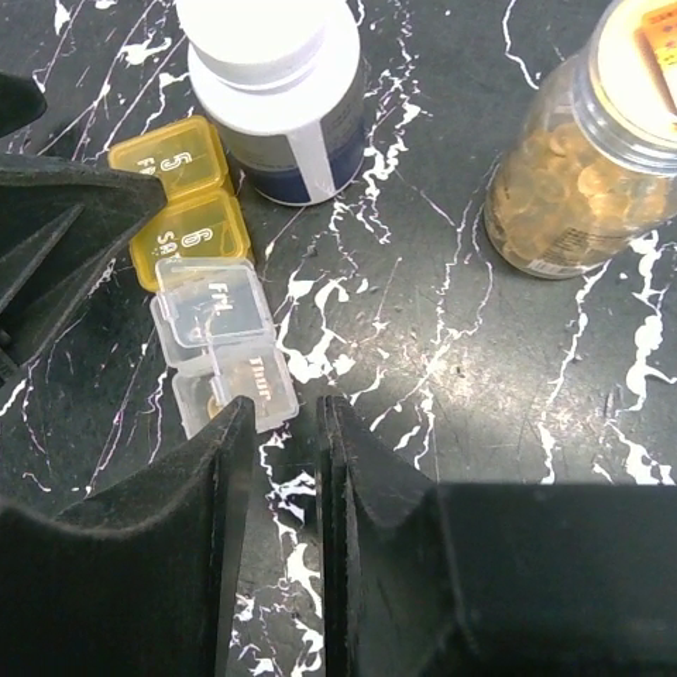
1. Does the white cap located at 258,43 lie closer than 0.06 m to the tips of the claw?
No
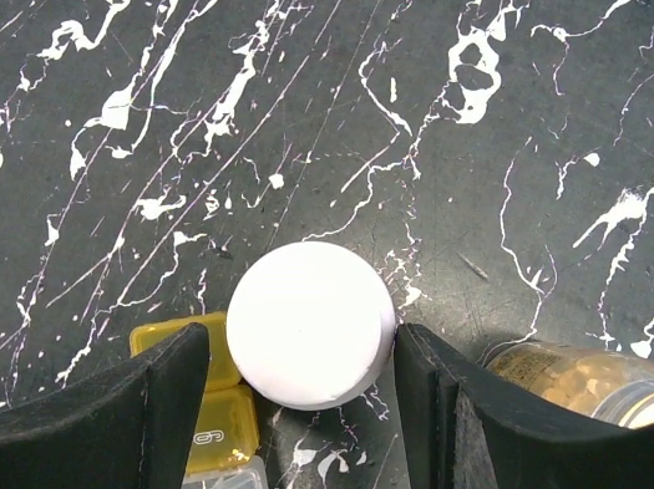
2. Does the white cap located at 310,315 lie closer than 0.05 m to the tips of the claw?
Yes
